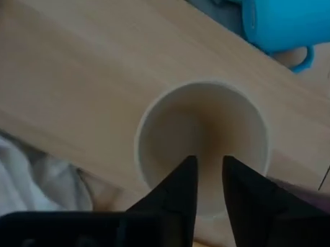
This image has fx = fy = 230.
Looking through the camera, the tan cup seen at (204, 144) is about 20.3 centimeters away.
